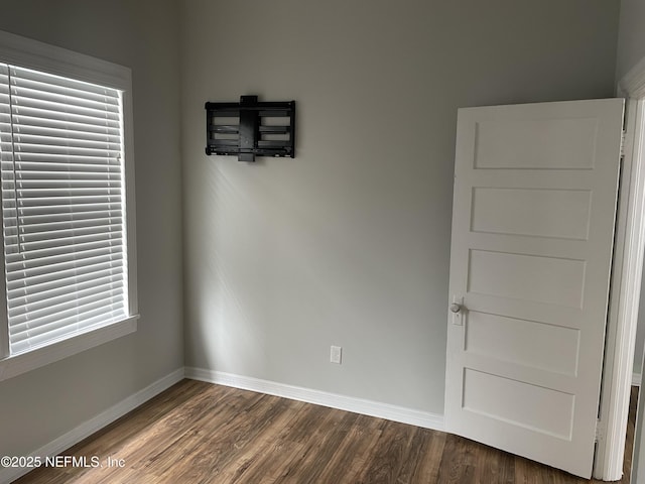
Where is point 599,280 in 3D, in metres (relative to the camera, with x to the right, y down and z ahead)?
(1.40, 0.20, 2.41)

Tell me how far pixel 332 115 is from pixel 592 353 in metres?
2.06

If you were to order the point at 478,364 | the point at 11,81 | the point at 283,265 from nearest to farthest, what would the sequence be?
1. the point at 11,81
2. the point at 478,364
3. the point at 283,265

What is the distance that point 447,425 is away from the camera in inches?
115

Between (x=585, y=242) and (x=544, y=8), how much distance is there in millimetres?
1306

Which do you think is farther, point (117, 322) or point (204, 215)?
point (204, 215)

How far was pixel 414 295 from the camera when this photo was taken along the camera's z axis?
10.00 ft

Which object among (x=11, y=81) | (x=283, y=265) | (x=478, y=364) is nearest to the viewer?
(x=11, y=81)

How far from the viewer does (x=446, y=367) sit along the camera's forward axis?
2.89 metres

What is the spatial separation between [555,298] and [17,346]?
2.81 meters

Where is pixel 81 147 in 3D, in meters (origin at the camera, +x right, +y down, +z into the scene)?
(-1.39, -0.54, 2.73)

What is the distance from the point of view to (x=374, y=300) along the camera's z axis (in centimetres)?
316

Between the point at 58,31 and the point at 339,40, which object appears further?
the point at 339,40

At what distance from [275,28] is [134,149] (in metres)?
1.25

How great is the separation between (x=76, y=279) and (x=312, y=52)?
2047 mm

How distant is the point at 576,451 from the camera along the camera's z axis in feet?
8.29

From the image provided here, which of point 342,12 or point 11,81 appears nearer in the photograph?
point 11,81

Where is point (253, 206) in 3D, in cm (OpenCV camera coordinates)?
(-50, -26, 343)

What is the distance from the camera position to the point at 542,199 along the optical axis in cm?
250

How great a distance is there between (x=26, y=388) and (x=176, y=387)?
1245 mm

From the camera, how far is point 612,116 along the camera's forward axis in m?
2.31

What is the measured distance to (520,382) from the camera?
2.65m

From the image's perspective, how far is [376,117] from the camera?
3021mm
